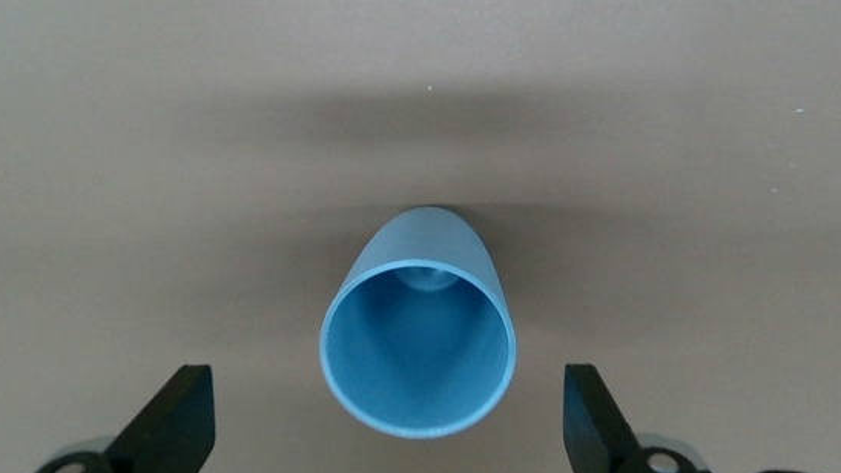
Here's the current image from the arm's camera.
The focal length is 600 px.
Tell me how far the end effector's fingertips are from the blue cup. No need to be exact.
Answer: Approximately 0.15 m
